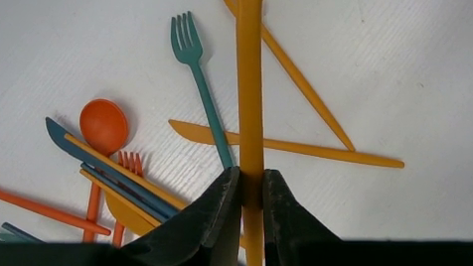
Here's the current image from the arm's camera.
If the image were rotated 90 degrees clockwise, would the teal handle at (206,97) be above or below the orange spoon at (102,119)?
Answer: Below.
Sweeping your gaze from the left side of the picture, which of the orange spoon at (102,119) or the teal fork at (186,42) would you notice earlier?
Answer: The orange spoon.
